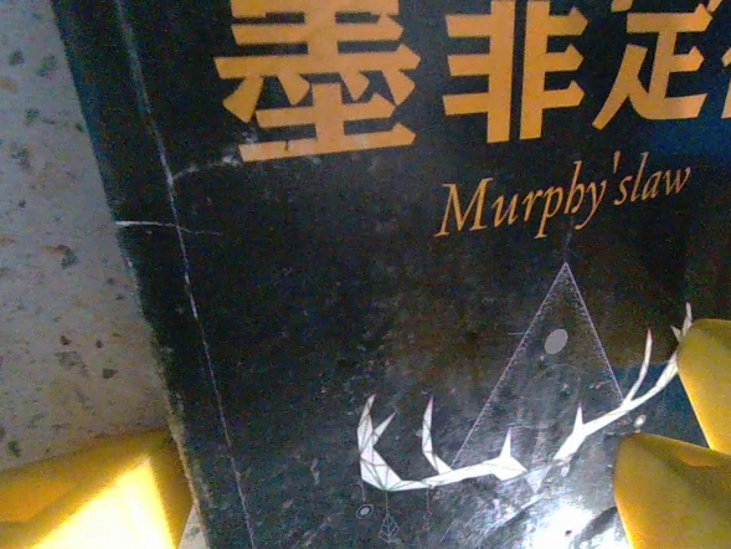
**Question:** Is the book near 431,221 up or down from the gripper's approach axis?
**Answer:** up

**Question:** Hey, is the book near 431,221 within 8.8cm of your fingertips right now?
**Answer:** yes

